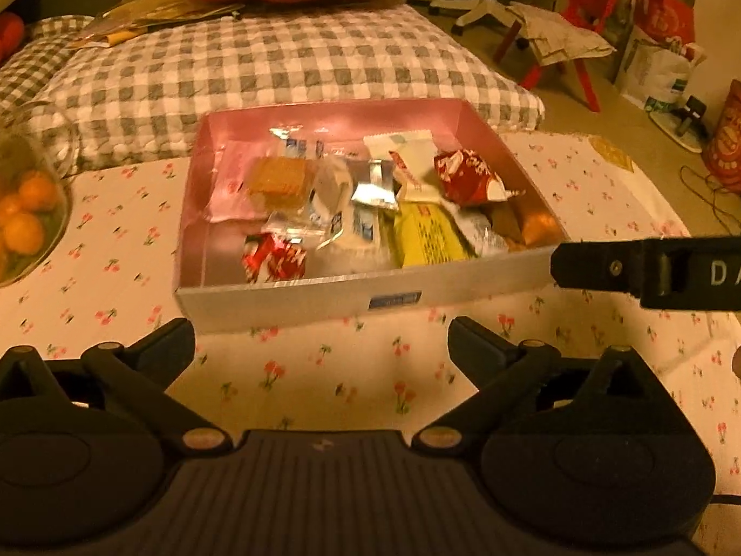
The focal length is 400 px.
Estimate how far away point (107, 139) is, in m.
0.350
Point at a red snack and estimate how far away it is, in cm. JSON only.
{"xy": [469, 183], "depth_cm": 26.8}
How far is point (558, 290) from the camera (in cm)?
25.9
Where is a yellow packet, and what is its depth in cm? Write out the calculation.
Location: (427, 238)
Edges: (395, 237), (453, 227)
Size in the image = sqrt((453 - 395)^2 + (237 - 227)^2) = 59 px
Physical size: about 4.2 cm
Depth = focal length * physical size / size in the image = 400 * 4.2 / 59 = 28.5 cm
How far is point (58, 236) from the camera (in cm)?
30.2
